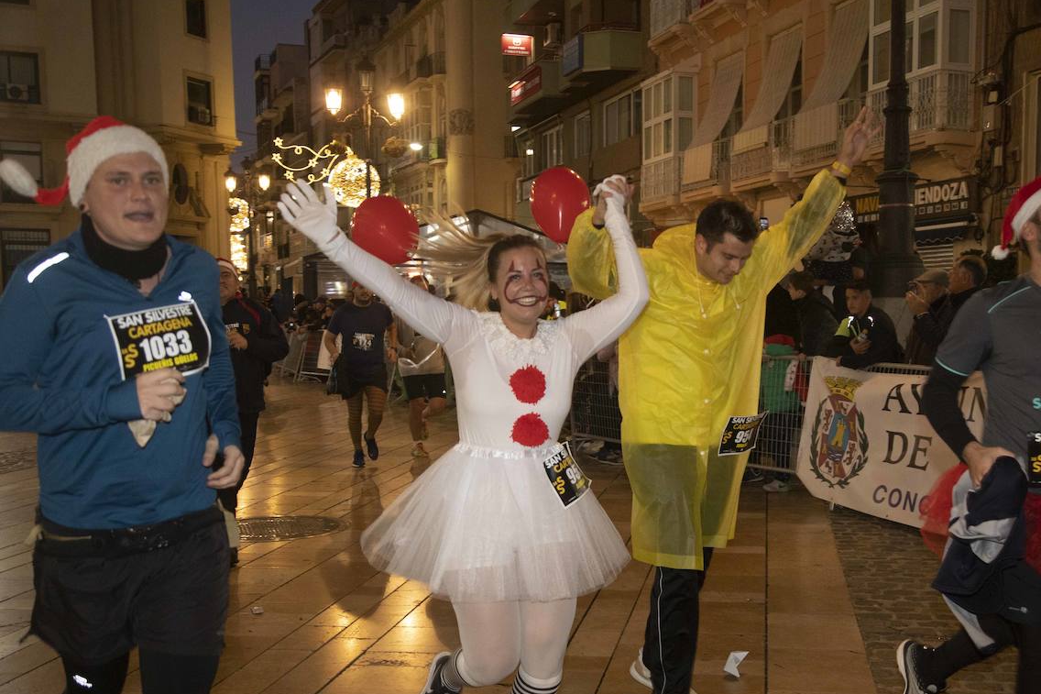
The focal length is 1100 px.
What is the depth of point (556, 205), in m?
4.37
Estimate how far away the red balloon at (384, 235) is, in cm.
398.8
